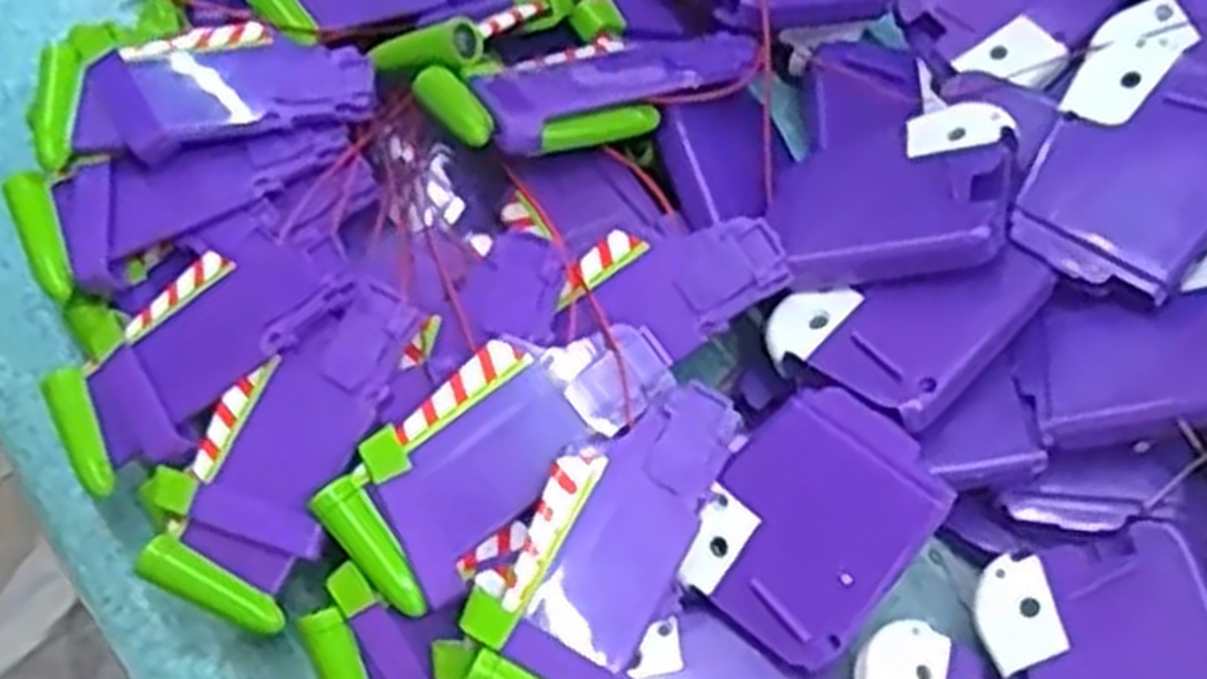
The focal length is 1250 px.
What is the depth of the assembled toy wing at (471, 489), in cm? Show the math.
Edges: (630, 327), (374, 588)
Real size ≈ 8.9 cm
Size in the image = √((630 − 374)² + (588 − 327)²) = 366 px
Depth = focal length × real size / size in the image = 1250 × 8.9 / 366 = 30.4 cm
